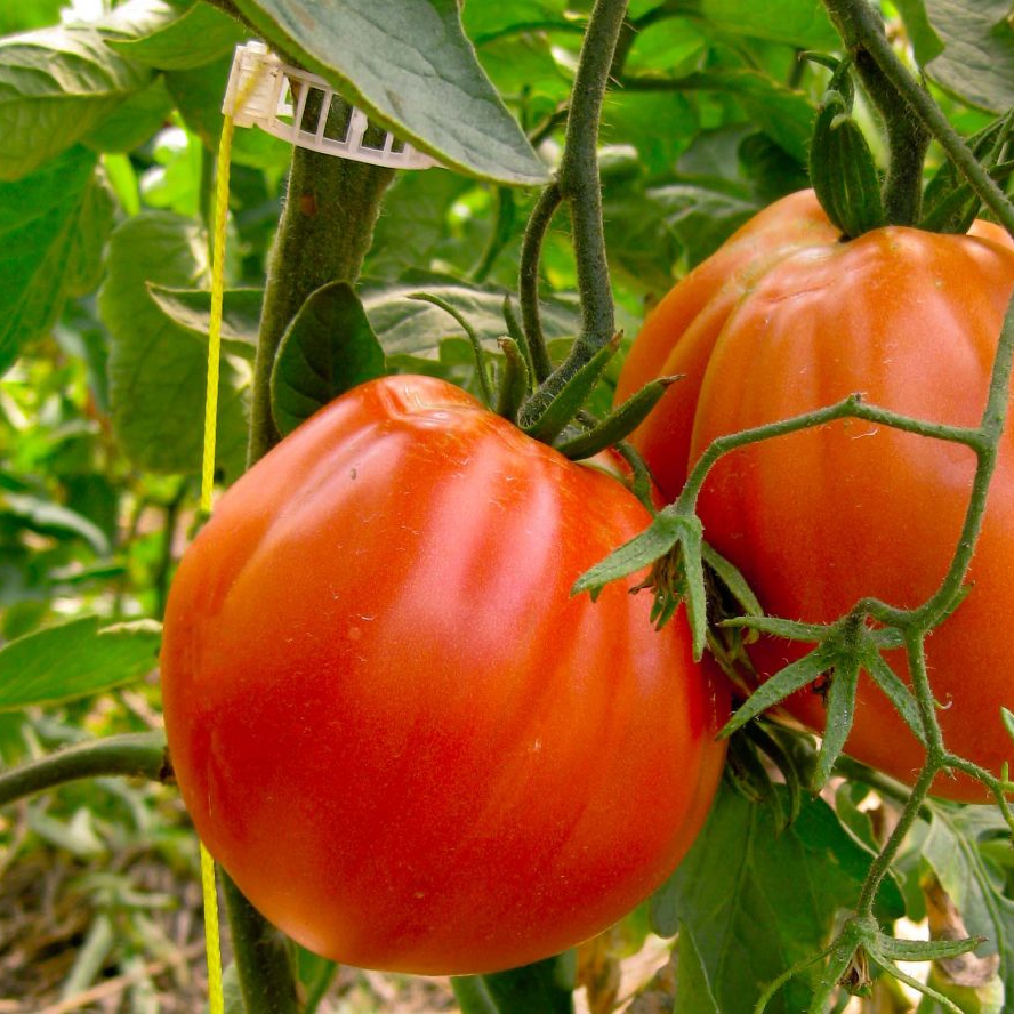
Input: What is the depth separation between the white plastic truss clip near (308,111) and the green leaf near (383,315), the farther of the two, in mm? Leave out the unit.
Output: 49
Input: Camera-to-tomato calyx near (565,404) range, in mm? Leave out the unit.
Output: 288
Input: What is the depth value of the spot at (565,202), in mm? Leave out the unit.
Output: 306
